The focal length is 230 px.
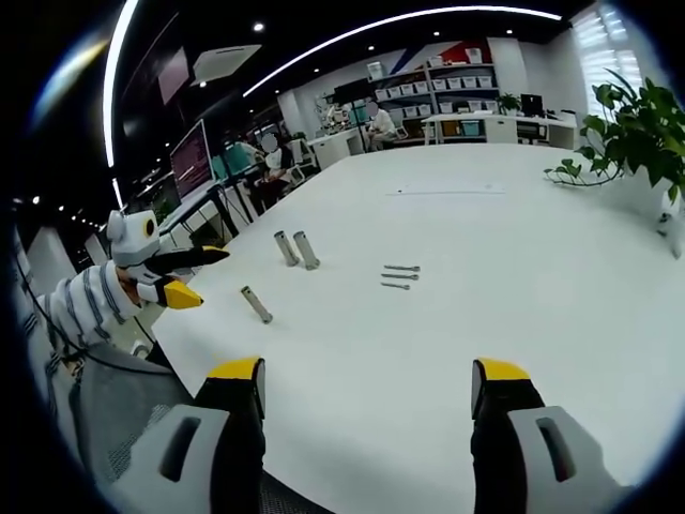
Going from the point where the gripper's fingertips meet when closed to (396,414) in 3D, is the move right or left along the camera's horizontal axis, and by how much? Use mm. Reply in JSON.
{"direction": "right", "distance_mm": 30}

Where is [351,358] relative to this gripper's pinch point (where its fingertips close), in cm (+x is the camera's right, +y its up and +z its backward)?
(-1.0, -4.0, -10.0)

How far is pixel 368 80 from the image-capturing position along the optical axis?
9.171 ft

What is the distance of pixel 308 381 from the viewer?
213mm

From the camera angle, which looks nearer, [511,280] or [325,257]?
[511,280]

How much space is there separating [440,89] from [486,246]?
5.10 m

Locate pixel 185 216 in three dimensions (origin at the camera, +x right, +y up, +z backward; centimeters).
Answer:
(-52.0, 13.8, -53.4)

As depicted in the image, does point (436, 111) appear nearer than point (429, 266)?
No

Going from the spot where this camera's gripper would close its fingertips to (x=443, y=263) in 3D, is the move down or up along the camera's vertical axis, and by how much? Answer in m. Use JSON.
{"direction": "up", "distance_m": 0.060}

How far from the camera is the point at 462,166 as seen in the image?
1.956ft

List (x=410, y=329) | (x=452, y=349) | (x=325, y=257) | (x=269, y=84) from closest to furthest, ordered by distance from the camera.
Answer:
(x=452, y=349) → (x=410, y=329) → (x=325, y=257) → (x=269, y=84)

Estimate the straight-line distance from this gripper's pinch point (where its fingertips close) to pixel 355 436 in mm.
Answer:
95

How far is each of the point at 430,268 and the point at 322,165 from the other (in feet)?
11.55

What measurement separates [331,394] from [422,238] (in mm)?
270

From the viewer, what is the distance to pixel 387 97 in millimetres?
4132

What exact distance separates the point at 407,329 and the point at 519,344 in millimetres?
124

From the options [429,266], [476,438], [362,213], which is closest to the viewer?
[476,438]

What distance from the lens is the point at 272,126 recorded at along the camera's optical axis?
5.02 meters

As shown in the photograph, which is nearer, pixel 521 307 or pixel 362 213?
pixel 521 307

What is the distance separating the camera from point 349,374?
210mm

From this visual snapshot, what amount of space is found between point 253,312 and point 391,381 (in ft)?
0.80

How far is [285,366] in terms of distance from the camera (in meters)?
0.23

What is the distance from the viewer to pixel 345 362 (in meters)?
0.22

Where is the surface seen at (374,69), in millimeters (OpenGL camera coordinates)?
(390, 4453, -3798)

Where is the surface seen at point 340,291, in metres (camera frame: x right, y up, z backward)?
(-0.022, -0.041, -0.313)

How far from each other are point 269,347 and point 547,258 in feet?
1.32

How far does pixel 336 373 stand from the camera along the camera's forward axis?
8.44 inches
